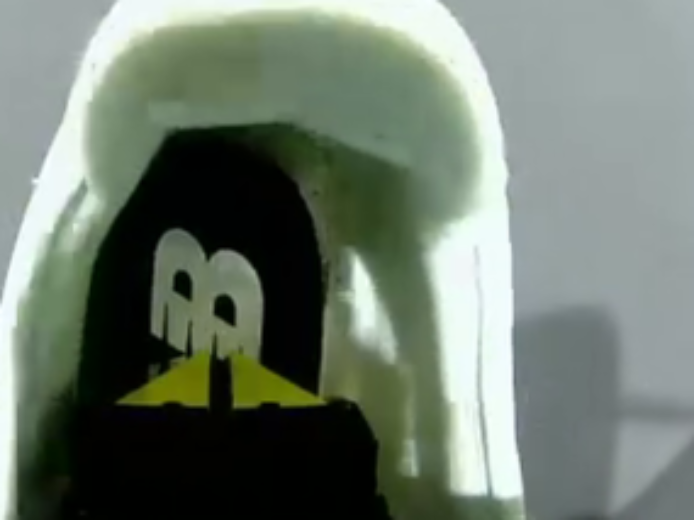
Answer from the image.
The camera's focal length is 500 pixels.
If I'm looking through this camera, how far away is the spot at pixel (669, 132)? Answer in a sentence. Its depth is about 8.1 inches.
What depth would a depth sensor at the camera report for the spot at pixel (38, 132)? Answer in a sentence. It's about 5.5 inches away.
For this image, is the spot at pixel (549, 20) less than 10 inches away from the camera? yes
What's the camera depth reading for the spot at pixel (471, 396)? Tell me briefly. Close to 3.3 inches.
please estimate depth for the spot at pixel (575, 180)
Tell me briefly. 7.4 inches, roughly.
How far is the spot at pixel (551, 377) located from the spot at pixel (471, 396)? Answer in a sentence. The distance is about 4.6 inches.
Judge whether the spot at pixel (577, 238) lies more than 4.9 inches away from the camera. yes
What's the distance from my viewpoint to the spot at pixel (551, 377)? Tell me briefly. Looks like 7.1 inches.
